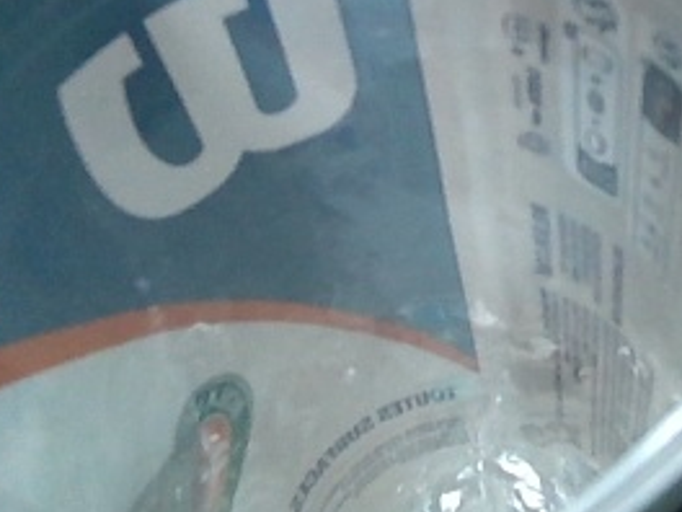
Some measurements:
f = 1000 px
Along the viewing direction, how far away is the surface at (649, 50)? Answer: Approx. 0.119 metres
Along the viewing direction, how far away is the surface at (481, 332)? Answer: Approx. 0.189 metres
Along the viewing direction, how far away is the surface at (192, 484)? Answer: Approx. 0.164 metres
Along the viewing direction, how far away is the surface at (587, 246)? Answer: Approx. 0.159 metres
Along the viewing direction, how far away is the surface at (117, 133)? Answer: Approx. 0.144 metres
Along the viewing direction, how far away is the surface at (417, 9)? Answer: Approx. 0.137 metres
